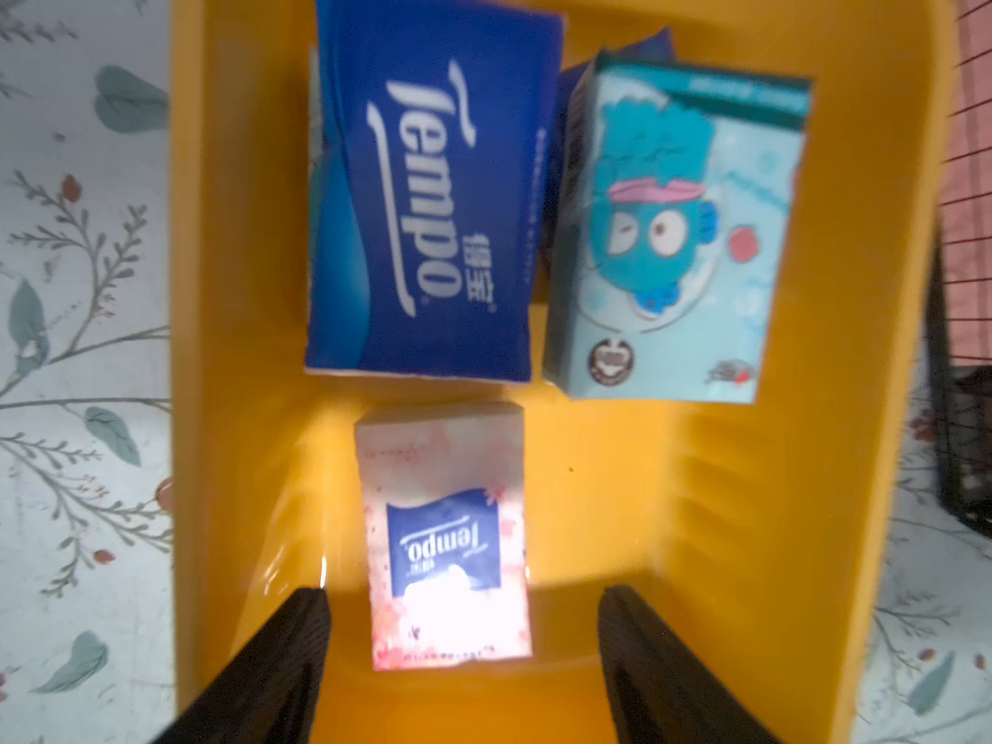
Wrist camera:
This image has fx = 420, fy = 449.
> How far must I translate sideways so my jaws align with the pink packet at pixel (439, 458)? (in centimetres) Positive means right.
-0.5
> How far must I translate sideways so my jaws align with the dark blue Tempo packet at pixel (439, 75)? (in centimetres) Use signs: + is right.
-0.4
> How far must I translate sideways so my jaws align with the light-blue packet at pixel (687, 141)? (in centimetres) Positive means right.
5.0
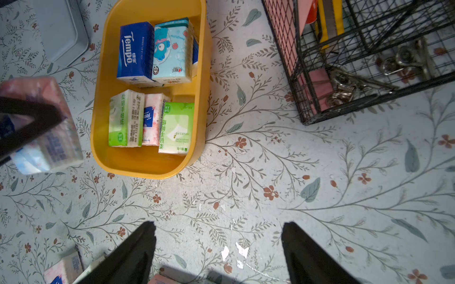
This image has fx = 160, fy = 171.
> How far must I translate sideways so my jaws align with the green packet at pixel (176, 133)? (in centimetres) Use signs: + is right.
-6.5
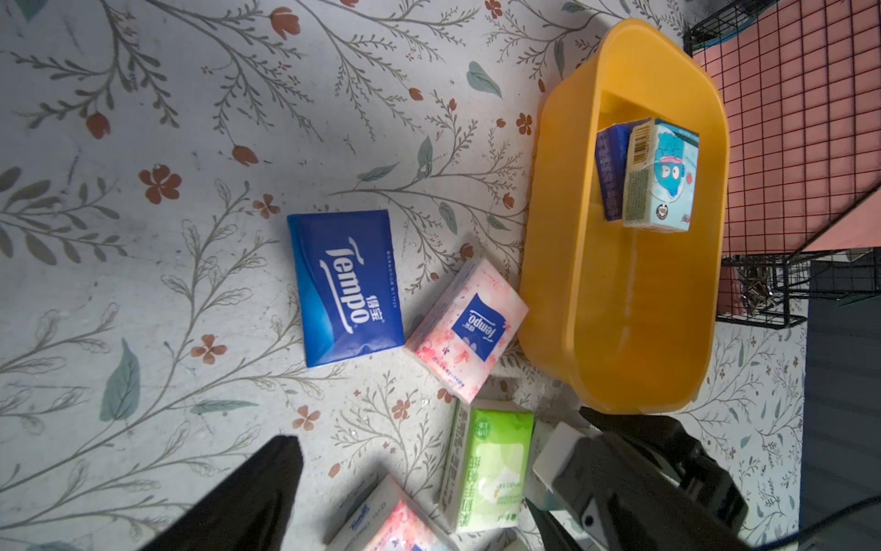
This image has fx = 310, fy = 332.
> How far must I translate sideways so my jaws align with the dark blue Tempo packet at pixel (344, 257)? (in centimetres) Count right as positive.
-5.0
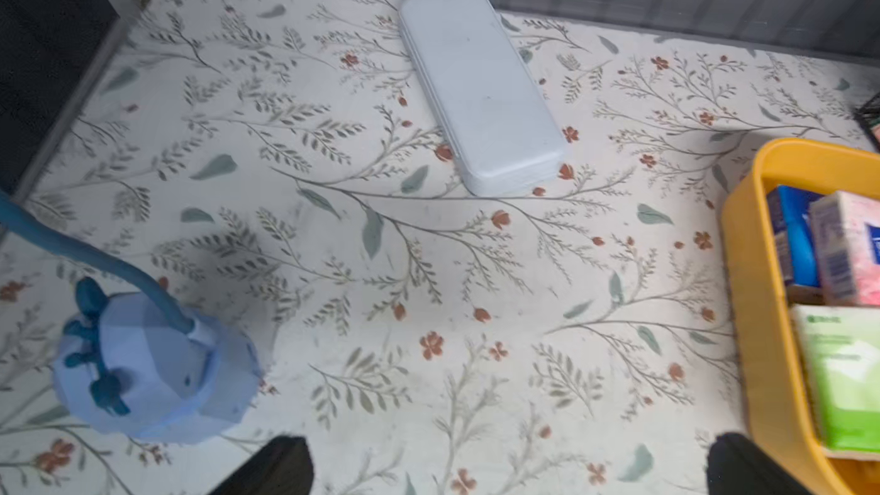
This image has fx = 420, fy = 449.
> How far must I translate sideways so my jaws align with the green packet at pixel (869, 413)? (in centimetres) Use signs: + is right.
19.0
